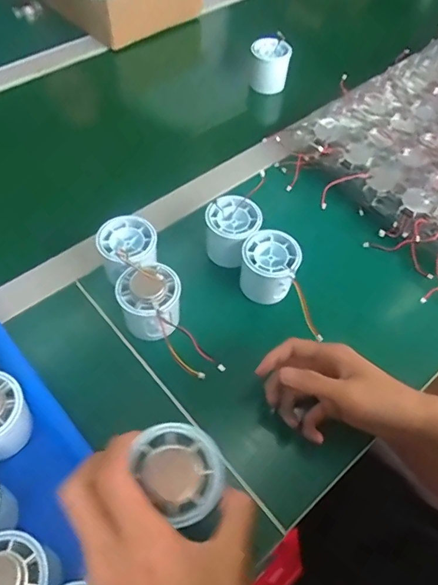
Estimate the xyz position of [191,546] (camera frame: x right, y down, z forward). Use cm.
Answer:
(-1.4, 12.7, 22.8)

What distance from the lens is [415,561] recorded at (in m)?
0.440

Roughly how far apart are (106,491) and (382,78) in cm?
57.7

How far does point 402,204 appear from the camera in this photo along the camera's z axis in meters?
0.488

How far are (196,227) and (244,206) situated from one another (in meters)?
0.068

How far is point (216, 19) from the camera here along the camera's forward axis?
3.901 ft

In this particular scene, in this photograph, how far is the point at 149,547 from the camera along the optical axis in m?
0.215

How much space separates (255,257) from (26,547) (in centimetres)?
28.8

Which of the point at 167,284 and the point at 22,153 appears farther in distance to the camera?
the point at 22,153

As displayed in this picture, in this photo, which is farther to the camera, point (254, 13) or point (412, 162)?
point (254, 13)

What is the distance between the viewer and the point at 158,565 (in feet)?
0.693

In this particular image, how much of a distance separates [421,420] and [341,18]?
3.227 ft

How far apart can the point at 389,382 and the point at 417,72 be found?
46.1cm

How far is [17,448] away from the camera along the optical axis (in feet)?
1.180

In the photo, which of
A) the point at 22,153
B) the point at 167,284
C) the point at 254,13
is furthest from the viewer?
the point at 254,13

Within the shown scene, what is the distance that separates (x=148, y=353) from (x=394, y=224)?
0.981ft

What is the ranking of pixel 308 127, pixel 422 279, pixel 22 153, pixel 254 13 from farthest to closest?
pixel 254 13 → pixel 22 153 → pixel 308 127 → pixel 422 279

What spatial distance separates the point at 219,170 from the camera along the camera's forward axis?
580mm

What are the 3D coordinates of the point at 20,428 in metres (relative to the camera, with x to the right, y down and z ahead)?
(-0.156, 0.107, 0.360)

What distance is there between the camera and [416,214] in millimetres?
482

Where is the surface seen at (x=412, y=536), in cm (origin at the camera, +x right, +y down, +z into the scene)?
(19.1, 24.0, 44.7)

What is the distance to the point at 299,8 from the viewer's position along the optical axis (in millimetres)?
1069

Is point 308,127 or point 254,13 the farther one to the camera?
point 254,13
